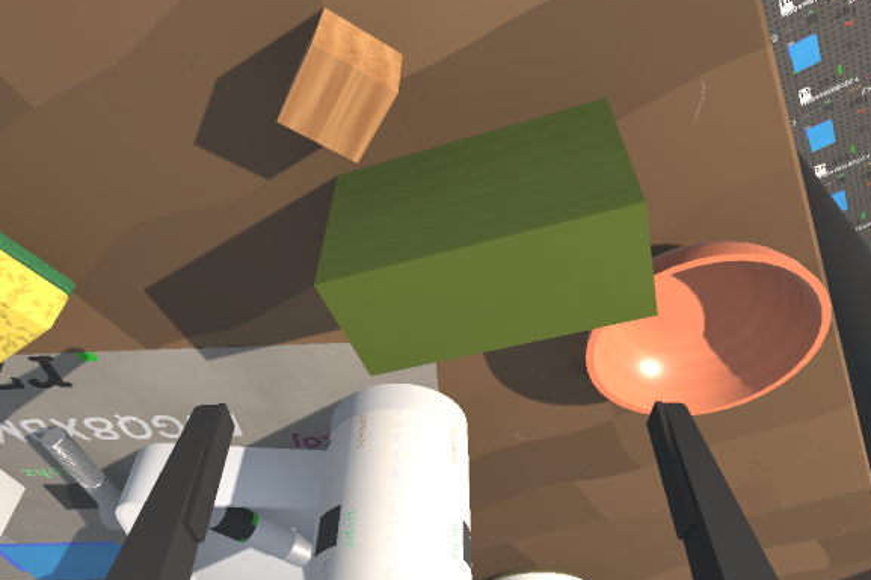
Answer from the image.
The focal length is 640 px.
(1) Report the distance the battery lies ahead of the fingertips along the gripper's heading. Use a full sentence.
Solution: Projected onto the approach axis, the distance from the fingertips to the battery comes to 11.1 cm.
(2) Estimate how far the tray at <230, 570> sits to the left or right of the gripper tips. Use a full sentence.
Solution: The off-center distance of the tray from the gripper centerline is 14.8 cm to the left.
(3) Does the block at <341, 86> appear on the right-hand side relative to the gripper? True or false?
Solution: false
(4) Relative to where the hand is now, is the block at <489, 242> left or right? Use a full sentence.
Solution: With respect to the fingers, the block at <489, 242> is located on the right.
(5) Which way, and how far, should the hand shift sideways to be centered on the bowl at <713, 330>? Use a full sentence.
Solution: Measured left/right from the fingertips, the bowl sits 11.4 cm to the right.
